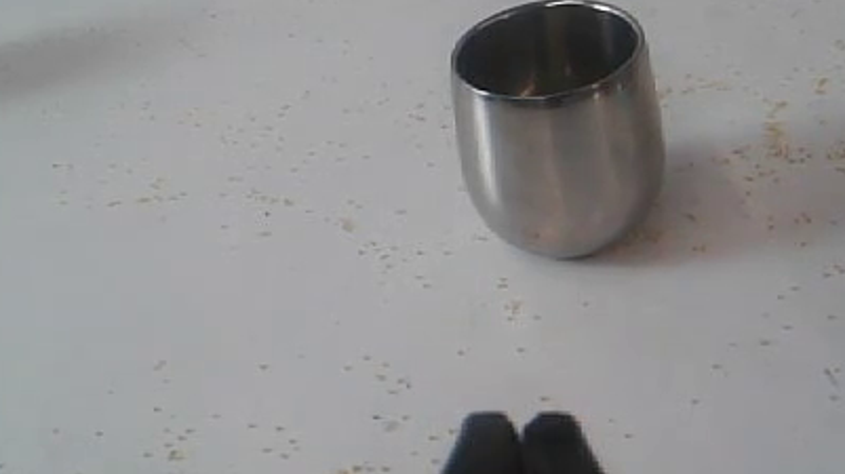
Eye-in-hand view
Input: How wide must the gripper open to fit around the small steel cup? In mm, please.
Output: Around 70 millimeters
